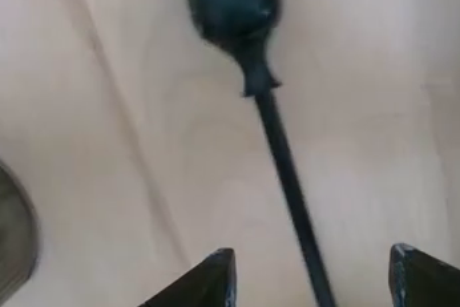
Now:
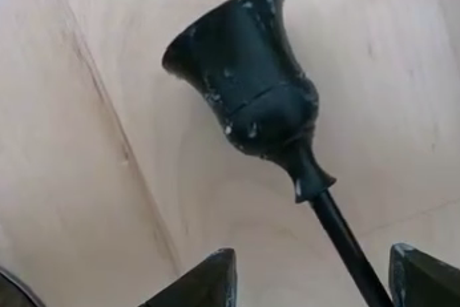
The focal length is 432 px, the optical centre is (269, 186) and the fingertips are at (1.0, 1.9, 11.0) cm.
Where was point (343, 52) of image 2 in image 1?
out of view
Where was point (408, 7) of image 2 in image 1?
out of view
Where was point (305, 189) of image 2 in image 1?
[250, 86]
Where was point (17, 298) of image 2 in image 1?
out of view
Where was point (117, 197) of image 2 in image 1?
[85, 87]
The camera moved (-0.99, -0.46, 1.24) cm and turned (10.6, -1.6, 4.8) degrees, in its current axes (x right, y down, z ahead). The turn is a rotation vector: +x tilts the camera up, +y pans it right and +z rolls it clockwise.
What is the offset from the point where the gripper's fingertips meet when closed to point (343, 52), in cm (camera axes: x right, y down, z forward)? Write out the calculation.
In image 1: out of view, so can't triangulate
Estimated depth ≈ 10.9 cm
Right of the camera = (x - centre x) · depth / focal length = (343 - 269) · 10.9 / 432 = 1.9 cm
Down from the camera = (y - centre y) · depth / focal length = (52 - 186) · 10.9 / 432 = -3.4 cm
Offset = (right, down, depth) - fingertips = (1.9, -3.4, 10.9) - (1.0, 1.9, 11.0) = (0.9, -5.3, -0.1) cm
Between the fingers? no
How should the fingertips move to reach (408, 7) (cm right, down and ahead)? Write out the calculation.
In image 1: out of view, so can't triangulate
Estimated depth ≈ 10.5 cm
Right of the camera = (x - centre x) · depth / focal length = (408 - 269) · 10.5 / 432 = 3.4 cm
Down from the camera = (y - centre y) · depth / focal length = (7 - 186) · 10.5 / 432 = -4.4 cm
Offset = (right, down, depth) - fingertips = (3.4, -4.4, 10.5) - (1.0, 1.9, 11.0) = (2.4, -6.3, -0.5) cm
Between the fingers? no
